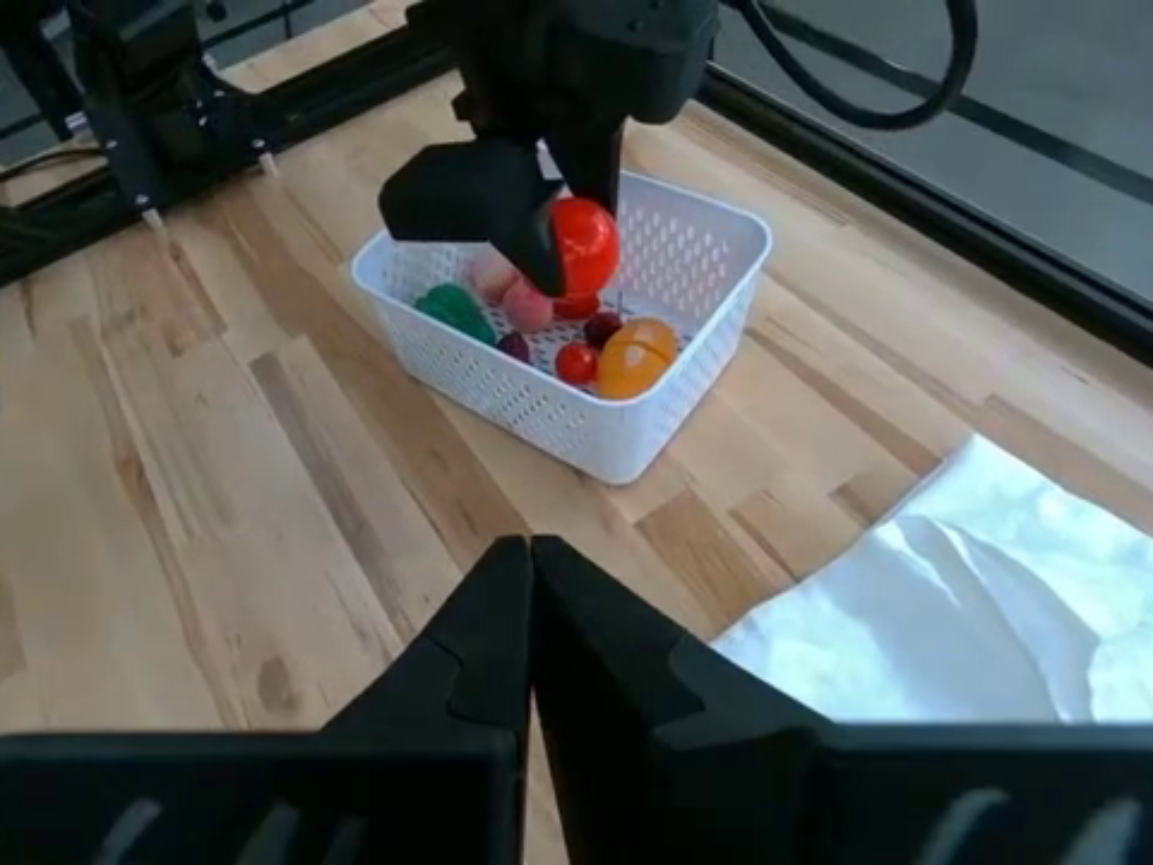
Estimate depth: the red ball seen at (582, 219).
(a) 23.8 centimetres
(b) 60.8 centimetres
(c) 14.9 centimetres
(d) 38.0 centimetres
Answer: (d) 38.0 centimetres
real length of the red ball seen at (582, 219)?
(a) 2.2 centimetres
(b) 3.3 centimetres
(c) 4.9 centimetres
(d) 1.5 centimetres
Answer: (c) 4.9 centimetres
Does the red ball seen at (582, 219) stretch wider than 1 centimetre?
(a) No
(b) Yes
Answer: (b) Yes
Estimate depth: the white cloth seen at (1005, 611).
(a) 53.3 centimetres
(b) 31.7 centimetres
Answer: (b) 31.7 centimetres
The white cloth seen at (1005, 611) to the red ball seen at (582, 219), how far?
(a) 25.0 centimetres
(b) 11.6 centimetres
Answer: (a) 25.0 centimetres
